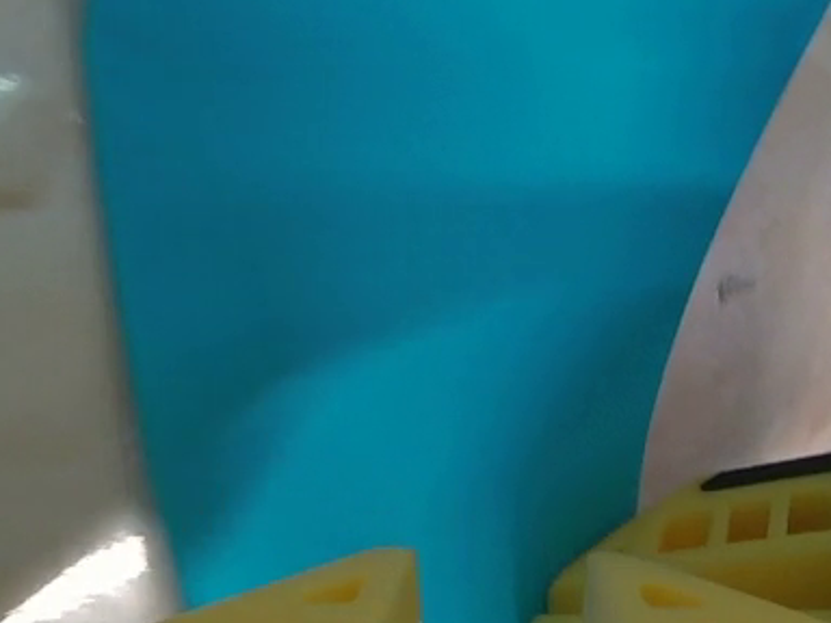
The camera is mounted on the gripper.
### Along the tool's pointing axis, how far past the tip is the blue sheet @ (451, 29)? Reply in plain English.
I'd say 5.6 cm.

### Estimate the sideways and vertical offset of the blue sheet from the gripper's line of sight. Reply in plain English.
Move the gripper 0.8 cm left and 5.1 cm up.

